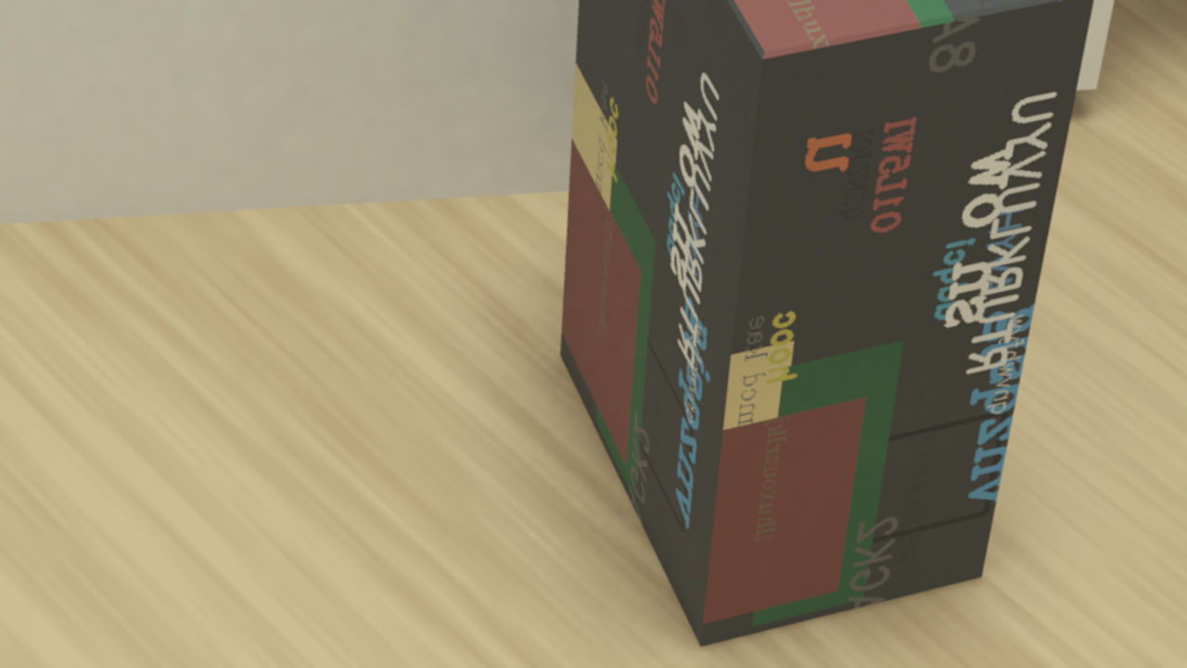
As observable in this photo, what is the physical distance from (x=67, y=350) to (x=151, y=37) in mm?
74

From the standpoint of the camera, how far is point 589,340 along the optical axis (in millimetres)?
728

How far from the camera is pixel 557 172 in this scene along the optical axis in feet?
2.596

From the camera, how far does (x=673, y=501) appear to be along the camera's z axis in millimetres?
691

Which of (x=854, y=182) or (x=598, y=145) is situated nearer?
(x=854, y=182)

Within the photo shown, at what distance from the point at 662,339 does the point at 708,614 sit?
6.0 cm

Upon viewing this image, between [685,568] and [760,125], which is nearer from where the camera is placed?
[760,125]

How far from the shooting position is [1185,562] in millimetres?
719

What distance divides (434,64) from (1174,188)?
0.616 ft

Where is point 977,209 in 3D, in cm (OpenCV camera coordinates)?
(7.4, -2.4, 62.8)

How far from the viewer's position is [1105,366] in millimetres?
762

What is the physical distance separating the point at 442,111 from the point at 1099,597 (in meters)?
0.192

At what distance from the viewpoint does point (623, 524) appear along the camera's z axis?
0.720 metres

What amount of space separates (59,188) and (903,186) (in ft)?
0.796

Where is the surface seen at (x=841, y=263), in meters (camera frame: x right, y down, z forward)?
(0.047, -0.013, 0.626)

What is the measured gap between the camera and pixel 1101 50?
2.645 feet

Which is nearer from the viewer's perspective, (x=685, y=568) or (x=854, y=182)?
(x=854, y=182)

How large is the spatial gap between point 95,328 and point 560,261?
0.111 metres

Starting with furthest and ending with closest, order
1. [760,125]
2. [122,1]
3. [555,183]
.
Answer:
1. [555,183]
2. [122,1]
3. [760,125]

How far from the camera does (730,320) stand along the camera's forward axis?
24.76 inches

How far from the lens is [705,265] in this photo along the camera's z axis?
63.7cm

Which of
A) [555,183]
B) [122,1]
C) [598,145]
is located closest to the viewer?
[598,145]

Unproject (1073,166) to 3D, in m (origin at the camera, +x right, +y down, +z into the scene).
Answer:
(0.119, -0.041, 0.811)
